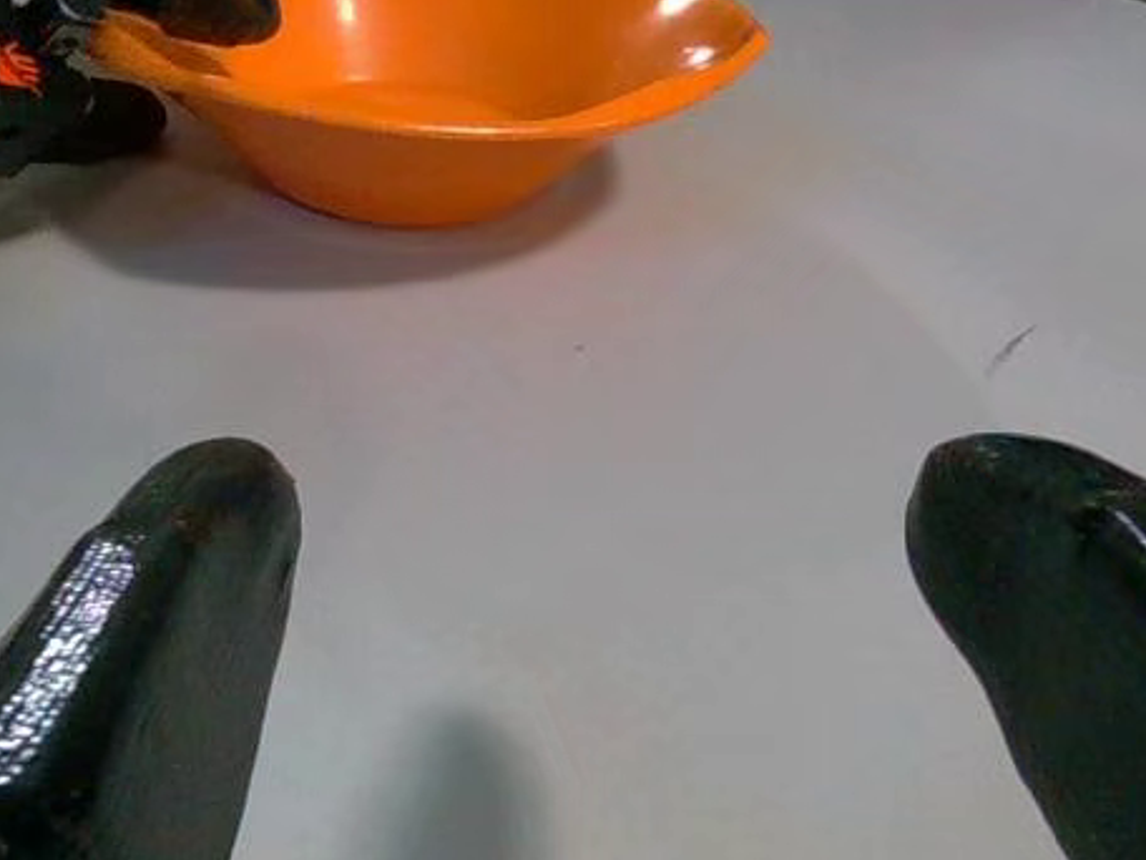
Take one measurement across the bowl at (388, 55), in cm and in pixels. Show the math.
Real span ≈ 17.1 cm
Edges: (91, 55), (760, 55)
Span in the image = 760 - 91 = 669 px
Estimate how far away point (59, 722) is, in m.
0.059
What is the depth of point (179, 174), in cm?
29.1
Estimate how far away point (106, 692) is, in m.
0.062
